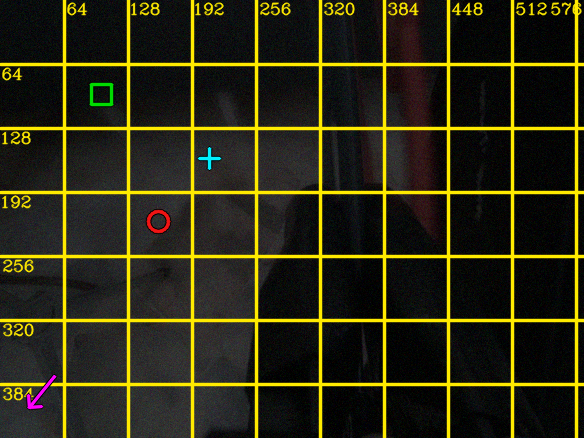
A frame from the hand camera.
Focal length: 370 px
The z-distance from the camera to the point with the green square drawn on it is 100 cm.
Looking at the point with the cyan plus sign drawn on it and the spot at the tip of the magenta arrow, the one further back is the point with the cyan plus sign drawn on it.
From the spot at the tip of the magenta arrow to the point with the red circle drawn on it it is 50 cm.
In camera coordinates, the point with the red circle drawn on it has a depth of 103 cm.
